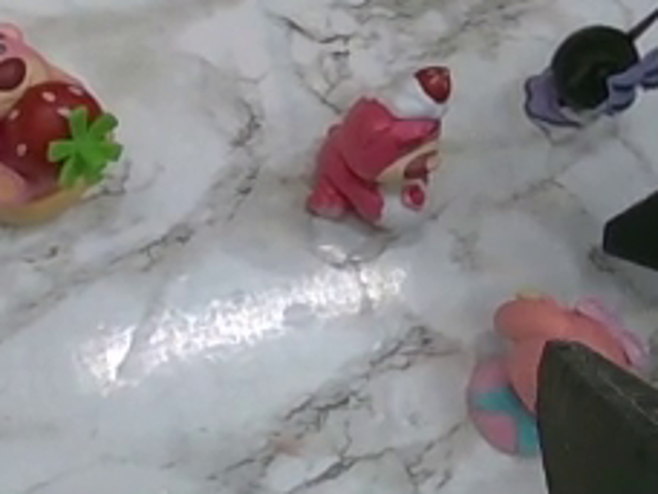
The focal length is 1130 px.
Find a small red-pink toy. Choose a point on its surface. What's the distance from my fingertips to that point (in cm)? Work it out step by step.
Where the fingertips would meet: at (216, 370), depth ~ 14.9 cm
Small red-pink toy: at (376, 163), depth ~ 38.0 cm
Ahead = object depth - fingertip depth = 38.0 - 14.9 = 23.1 cm
Right of the fingertips ~ 4.4 cm
Down from the fingertips ~ -4.0 cm
Total distance = sqrt(ahead**2 + right**2 + down**2) = sqrt(23.1**2 + 4.4**2 + (-4.0)**2) = 23.9 cm
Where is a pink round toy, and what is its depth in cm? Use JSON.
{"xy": [503, 385], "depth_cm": 40.9}
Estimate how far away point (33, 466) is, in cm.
35.3
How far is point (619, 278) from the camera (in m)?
0.448
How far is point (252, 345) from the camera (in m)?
0.390
